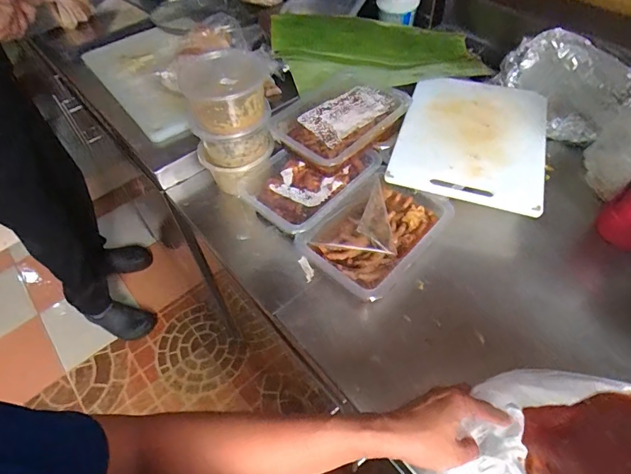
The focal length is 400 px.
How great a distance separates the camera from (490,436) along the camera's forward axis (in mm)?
401

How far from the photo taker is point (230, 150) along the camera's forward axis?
56.0 cm

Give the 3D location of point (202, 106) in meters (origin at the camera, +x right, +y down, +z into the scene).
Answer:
(-0.148, -0.170, 0.522)

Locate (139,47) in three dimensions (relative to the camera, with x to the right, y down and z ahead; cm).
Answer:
(-35.4, -37.9, 80.0)

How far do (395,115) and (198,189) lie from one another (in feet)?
1.155

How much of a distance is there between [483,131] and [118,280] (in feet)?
4.288

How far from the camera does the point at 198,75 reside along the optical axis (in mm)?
615

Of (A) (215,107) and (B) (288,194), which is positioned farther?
(B) (288,194)

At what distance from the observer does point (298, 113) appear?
61.8 cm

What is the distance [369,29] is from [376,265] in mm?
474

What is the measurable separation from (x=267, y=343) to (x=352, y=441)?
0.991m

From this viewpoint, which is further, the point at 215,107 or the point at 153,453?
the point at 215,107

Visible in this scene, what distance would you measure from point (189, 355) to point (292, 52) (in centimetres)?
102.3

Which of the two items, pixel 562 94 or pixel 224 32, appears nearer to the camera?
pixel 562 94

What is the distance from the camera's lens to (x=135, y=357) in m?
1.310

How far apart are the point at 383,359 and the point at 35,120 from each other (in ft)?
3.827

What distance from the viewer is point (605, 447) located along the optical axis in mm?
291

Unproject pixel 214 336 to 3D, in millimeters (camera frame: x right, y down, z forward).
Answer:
(-337, 333, 1332)

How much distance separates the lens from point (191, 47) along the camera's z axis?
732 millimetres

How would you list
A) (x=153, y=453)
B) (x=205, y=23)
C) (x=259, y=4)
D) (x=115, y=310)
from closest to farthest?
(x=153, y=453)
(x=205, y=23)
(x=259, y=4)
(x=115, y=310)

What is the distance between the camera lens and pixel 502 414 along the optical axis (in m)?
0.393

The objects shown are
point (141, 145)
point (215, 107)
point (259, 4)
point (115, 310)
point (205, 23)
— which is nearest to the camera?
point (215, 107)

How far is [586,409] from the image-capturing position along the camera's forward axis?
0.345 meters
